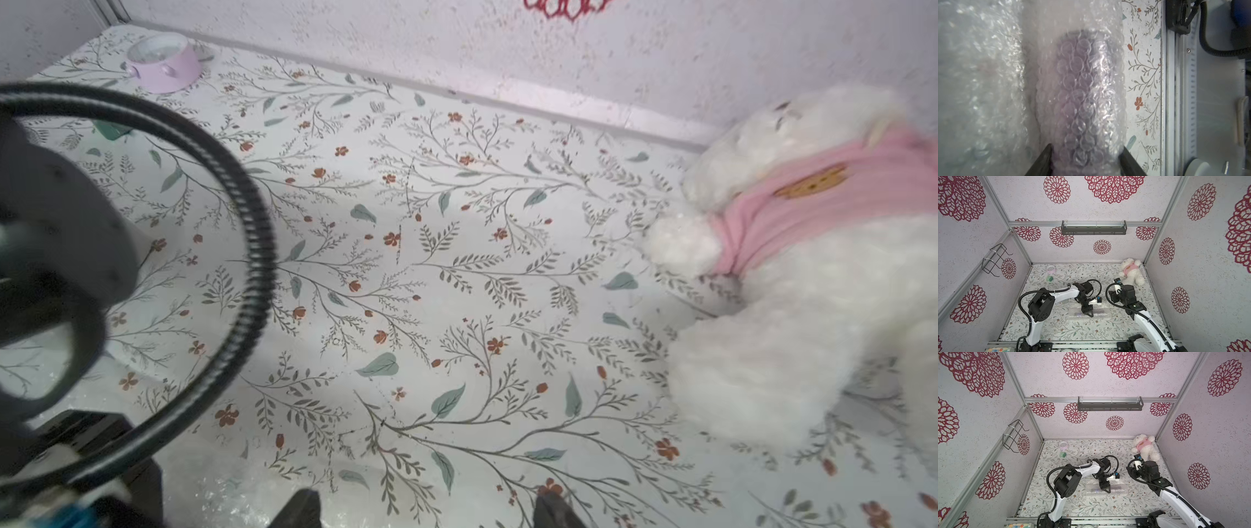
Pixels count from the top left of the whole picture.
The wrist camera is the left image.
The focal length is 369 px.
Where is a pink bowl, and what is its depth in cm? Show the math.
Pixel: (163, 63)
Endpoints: (133, 77), (194, 50)
Apparent span = sqrt((194 - 133)^2 + (77 - 50)^2) = 67 px
Physical span ≈ 8.6 cm
Distance from the camera = focal length * physical span / apparent span = 369 * 8.6 / 67 = 47.4 cm
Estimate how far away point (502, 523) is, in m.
0.246
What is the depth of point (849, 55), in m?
0.358
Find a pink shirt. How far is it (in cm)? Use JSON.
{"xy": [844, 206], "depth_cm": 26.1}
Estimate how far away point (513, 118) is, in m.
0.460
